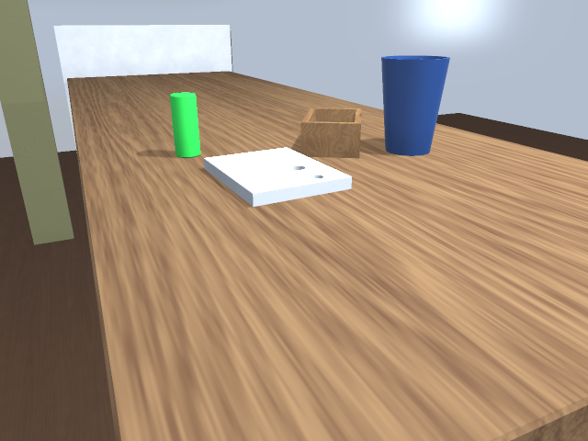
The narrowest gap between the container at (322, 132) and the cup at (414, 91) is 26mm.
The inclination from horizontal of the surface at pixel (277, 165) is 0 degrees.
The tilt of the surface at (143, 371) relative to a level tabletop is 0 degrees.
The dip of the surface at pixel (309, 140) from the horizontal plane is 90 degrees.
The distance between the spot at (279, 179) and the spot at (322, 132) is 133mm.
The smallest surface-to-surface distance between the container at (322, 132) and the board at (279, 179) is 16mm.
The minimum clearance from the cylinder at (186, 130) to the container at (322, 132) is 119mm.
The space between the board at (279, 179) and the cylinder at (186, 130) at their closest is 52mm.
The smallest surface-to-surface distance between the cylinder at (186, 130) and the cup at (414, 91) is 213mm.
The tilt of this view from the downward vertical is 68 degrees.
